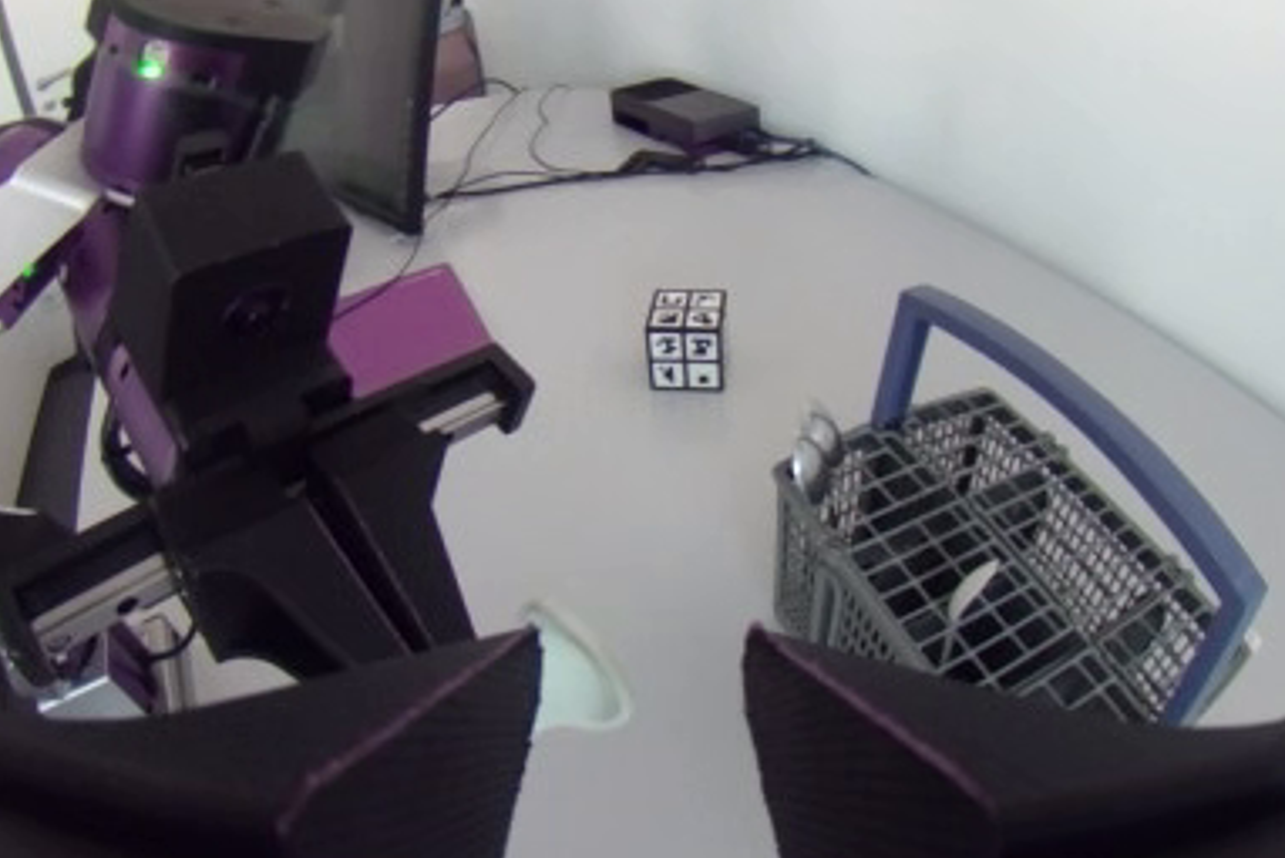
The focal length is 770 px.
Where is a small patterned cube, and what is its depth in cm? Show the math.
Pixel: (691, 338)
Edges: (684, 291), (684, 391)
Size in the image = 391 − 291 = 100 px
Real size ≈ 8.2 cm
Depth = focal length × real size ÷ size in the image = 770 × 8.2 ÷ 100 = 63.1 cm
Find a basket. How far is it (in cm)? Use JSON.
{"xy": [1088, 566], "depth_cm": 31.2}
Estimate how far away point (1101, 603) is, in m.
0.30
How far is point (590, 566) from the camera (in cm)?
49.8
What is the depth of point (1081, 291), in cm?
70.2
